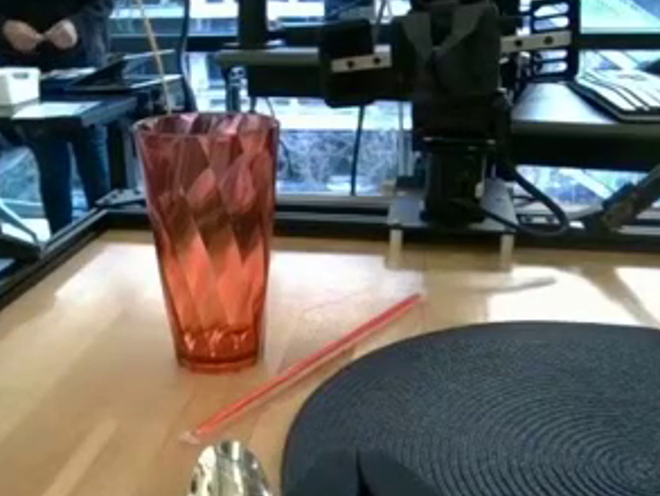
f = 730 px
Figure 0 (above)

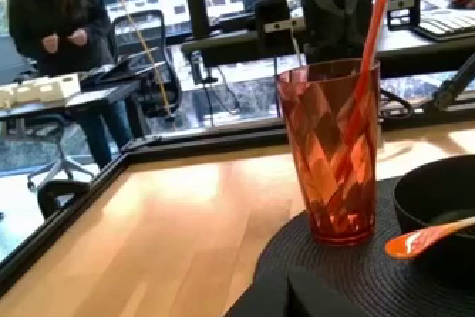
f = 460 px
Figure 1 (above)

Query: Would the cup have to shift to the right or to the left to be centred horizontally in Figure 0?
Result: right
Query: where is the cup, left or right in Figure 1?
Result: right
